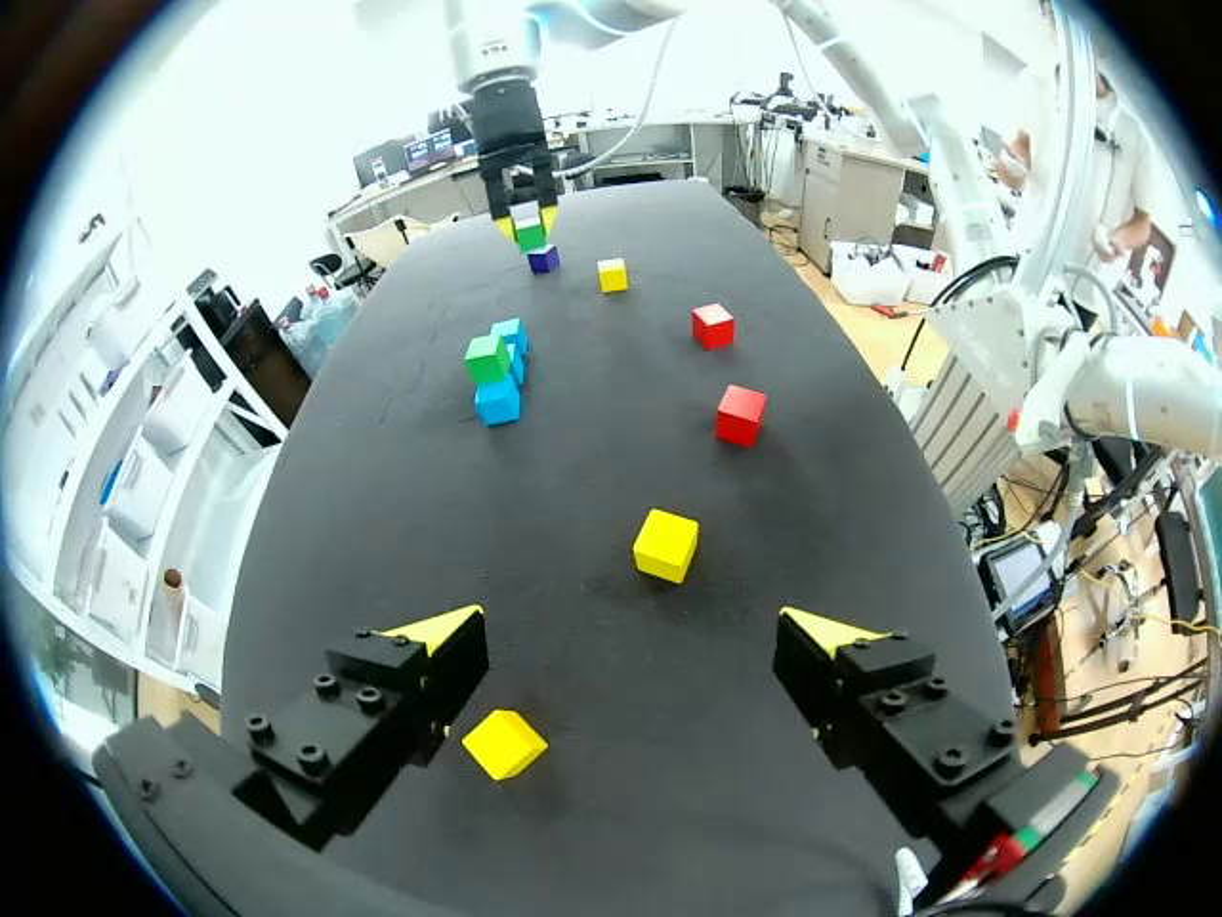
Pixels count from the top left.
Prompt: From the camera's view, would pushing the red cube at pixel (739, 411) on its left side make it slide toward the blue cube at pixel (499, 400)?
Response: no

Prompt: In a left-right flipped copy of this picture, which side would the red cube at pixel (739, 411) be on relative to the blue cube at pixel (499, 400), left or right?
Response: left

Prompt: In top-left-origin pixel coordinates, would checking whether the y of the blue cube at pixel (499, 400) is below the y of the yellow cube at pixel (663, 549) numerically return true?
Response: yes

